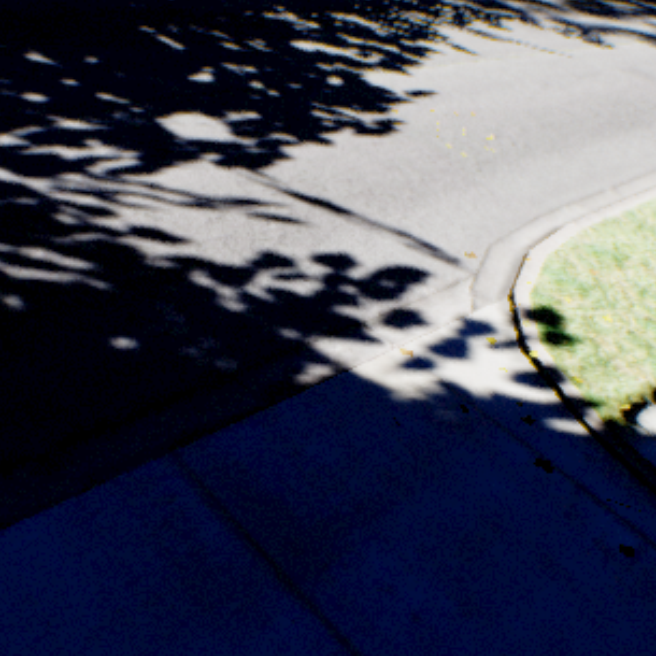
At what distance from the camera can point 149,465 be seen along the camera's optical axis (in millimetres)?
4053

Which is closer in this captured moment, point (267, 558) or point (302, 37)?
point (267, 558)

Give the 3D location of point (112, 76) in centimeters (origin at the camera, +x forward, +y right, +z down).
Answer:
(869, -275, -318)

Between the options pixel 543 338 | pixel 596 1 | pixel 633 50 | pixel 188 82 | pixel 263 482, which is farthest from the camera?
pixel 596 1

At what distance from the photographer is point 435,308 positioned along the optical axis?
613cm

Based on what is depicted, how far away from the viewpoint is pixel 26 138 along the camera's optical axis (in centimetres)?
693

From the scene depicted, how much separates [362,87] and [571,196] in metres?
3.55

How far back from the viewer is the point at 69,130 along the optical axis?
7279mm

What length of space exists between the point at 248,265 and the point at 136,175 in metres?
1.76

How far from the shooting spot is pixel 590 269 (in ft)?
23.5

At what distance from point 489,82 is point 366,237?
650 centimetres

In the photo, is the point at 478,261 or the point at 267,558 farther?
the point at 478,261

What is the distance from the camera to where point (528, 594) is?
12.9 ft

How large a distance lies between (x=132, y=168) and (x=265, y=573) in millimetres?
4685

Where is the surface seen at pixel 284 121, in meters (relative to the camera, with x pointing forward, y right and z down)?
(8.74, -0.57, -2.58)

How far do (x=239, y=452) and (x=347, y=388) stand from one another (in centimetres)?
106

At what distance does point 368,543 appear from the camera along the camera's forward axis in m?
3.95

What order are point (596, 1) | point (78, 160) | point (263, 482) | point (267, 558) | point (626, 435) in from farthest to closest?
point (596, 1), point (78, 160), point (626, 435), point (263, 482), point (267, 558)

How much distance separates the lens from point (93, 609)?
326cm

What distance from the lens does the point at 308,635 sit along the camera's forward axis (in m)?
3.41

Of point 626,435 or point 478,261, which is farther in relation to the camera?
point 478,261

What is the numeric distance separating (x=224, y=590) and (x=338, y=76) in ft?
28.9

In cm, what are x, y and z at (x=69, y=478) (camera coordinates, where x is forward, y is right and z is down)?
(385, -150, 87)
